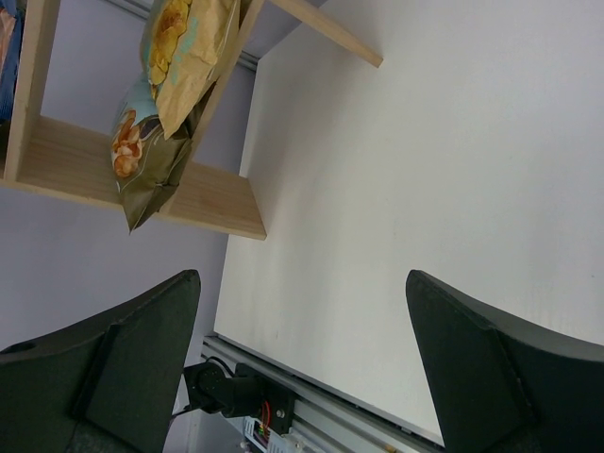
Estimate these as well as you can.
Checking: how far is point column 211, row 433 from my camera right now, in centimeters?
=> Looks like 79.3 cm.
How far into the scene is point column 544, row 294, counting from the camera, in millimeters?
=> It's about 319 mm away.
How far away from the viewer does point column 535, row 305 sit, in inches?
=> 12.7 in or so.
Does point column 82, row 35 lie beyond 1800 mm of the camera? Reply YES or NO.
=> NO
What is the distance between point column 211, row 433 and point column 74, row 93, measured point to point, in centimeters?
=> Roughly 77.6 cm in a straight line.
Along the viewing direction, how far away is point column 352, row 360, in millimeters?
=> Around 491 mm.
